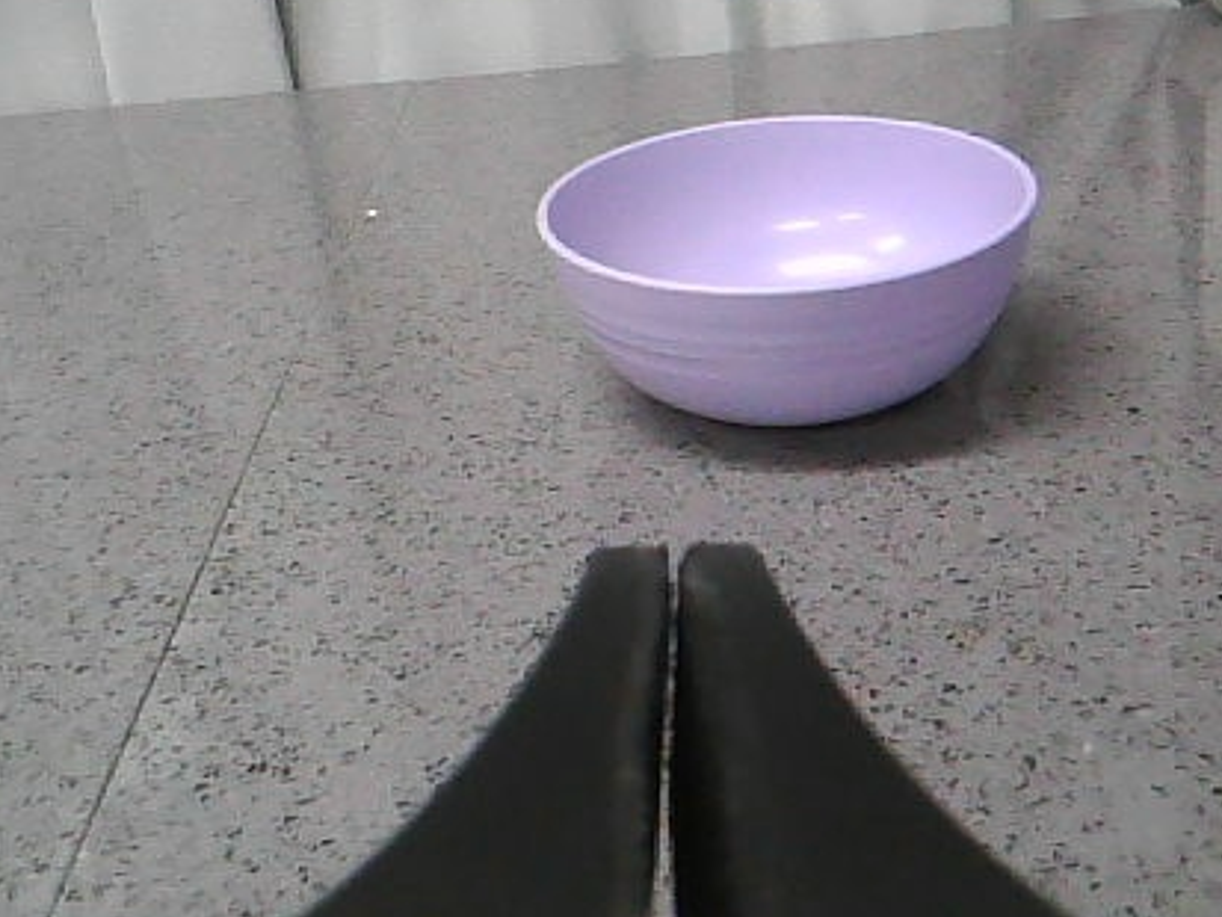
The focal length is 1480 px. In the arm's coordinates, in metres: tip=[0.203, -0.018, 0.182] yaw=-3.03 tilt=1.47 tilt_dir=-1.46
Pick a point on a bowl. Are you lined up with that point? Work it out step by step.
Bowl: at (791, 261)
Where the gripper would land if it went straight down: below the image
Offset right in the image ≈ 0.036 m
Offset up in the image ≈ 0.310 m
Image right, in the arm's axes = (cos(yaw), sin(yaw)) = (cos(-3.03), sin(-3.03)) = (-0.994, -0.111)
Image up, in the arm's axes = (-sin(yaw), cos(yaw)) = (0.111, -0.994)
Move = offset right × image right + offset up × image up = 0.036 × (-0.994, -0.111) + 0.310 × (0.111, -0.994) = (-0.001, -0.312) m
New position = tip + move = (0.203, -0.018) + (-0.001, -0.312) = (0.202, -0.330) m
Distance to move = √((-0.001)² + (-0.312)²) = 0.312 m
Lined up (within 0.02 m)? 0.312 ≥ 0.02, so no
